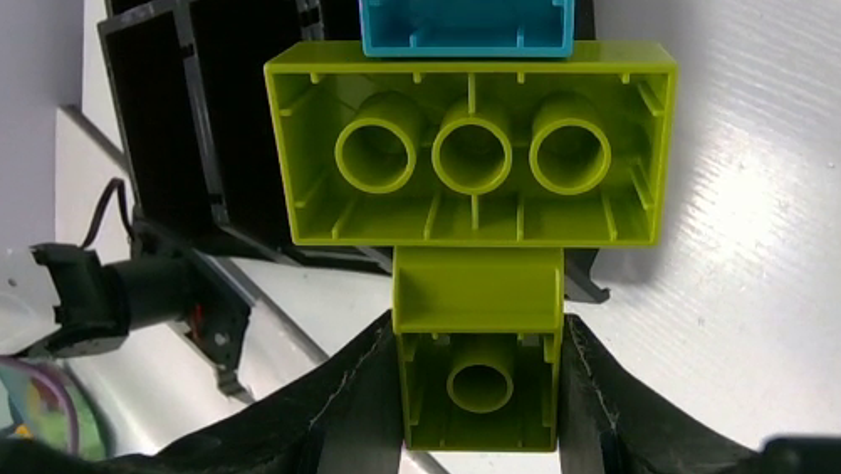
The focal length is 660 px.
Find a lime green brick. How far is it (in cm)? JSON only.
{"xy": [536, 153], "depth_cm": 11.3}
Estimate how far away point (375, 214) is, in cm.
12.9
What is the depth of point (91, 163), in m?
0.697
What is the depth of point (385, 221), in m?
0.128
